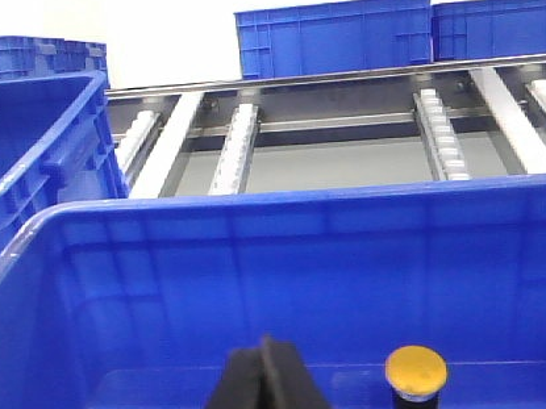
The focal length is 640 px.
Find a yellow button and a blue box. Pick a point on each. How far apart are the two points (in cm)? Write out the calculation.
Yellow button: pixel (416, 370), depth: about 40.9 cm
Blue box: pixel (375, 32), depth: about 135.7 cm
Difference in the image plane: about 50.9 cm
Depth difference = 135.7 - 40.9 = 94.8 cm
Straight-line distance = sqrt(difference in the image plane^2 + depth difference^2) = sqrt(50.9^2 + 94.8^2) = 107.6 cm
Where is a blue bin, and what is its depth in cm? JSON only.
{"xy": [74, 370], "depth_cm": 49.5}
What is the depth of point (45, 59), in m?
1.566
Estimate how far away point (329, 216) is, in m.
0.449
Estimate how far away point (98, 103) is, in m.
0.716
